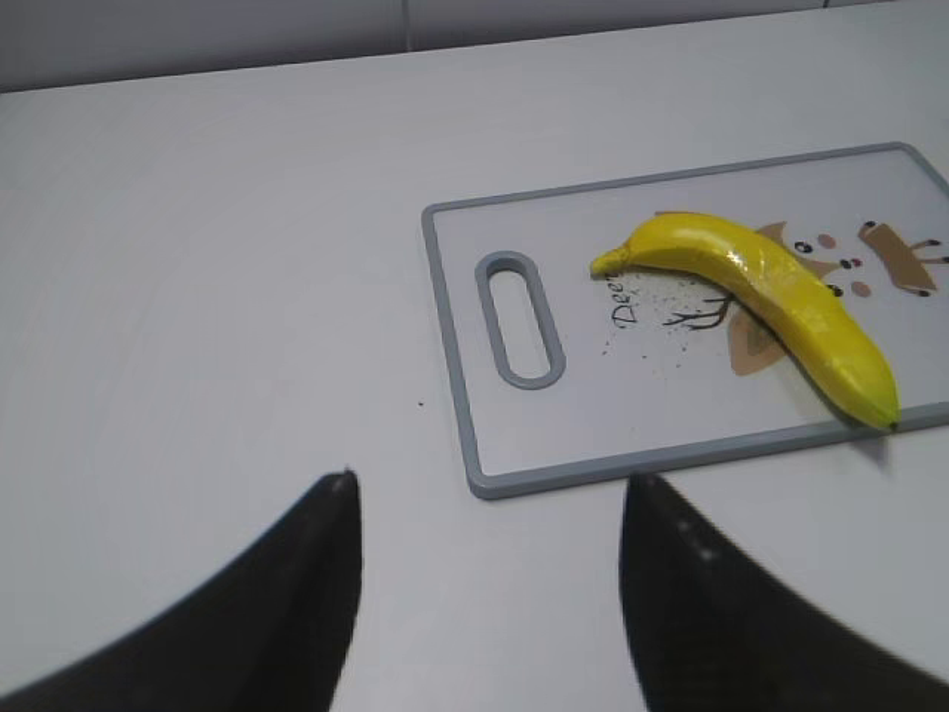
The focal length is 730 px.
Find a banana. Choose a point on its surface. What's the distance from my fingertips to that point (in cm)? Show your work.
Where the fingertips would meet: pixel (492, 531), depth ≈ 12.0 cm
Banana: pixel (713, 248), depth ≈ 43.6 cm
Ahead = object depth − fingertip depth = 43.6 − 12.0 = 31.6 cm
Right of the fingertips ≈ 13.8 cm
Down from the fingertips ≈ -8.4 cm
Total distance = √(ahead² + right² + down²) = √(31.6² + 13.8² + (-8.4)²) = 35.5 cm
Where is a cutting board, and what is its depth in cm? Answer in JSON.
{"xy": [587, 378], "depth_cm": 41.3}
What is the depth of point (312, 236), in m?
0.511
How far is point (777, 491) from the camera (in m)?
0.369
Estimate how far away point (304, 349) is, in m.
0.444
